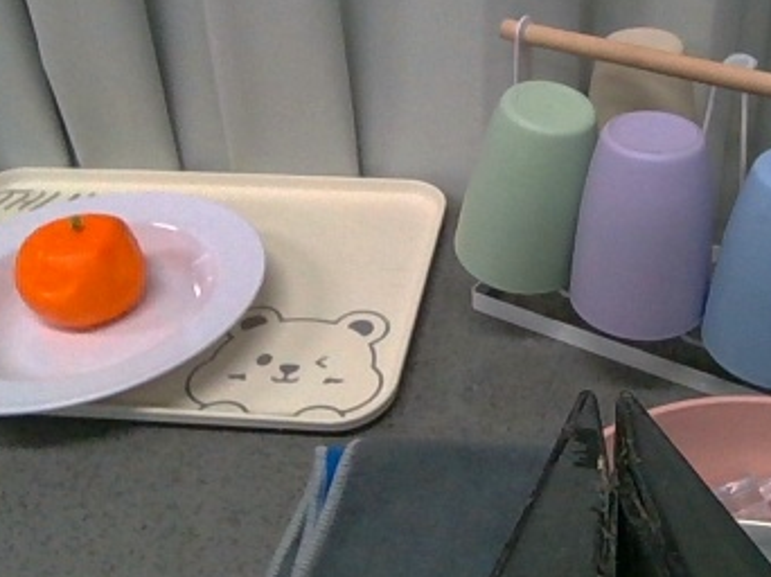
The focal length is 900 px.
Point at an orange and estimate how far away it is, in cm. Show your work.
Pixel: (80, 264)
Endpoints: (80, 215), (80, 327)
Size in pixels = 327 - 215 = 112 px
Real size: about 7.0 cm
Depth = focal length * real size / size in pixels = 900 * 7.0 / 112 = 56.2 cm
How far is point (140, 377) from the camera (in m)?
0.48
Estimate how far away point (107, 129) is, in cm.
71.0
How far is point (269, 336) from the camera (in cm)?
56.7
